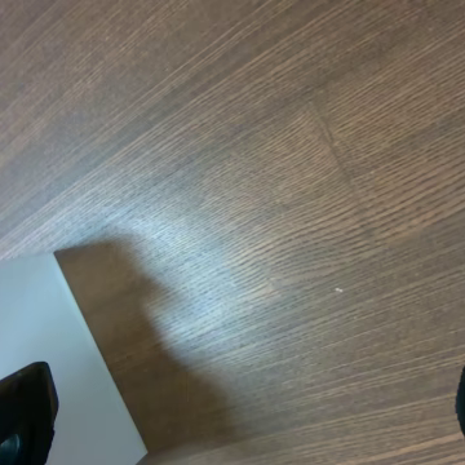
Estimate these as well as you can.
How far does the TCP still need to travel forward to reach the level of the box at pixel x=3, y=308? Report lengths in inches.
6.7 inches along the approach axis.
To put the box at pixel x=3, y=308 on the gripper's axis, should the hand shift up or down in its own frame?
Go down.
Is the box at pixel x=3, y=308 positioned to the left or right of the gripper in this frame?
Left!
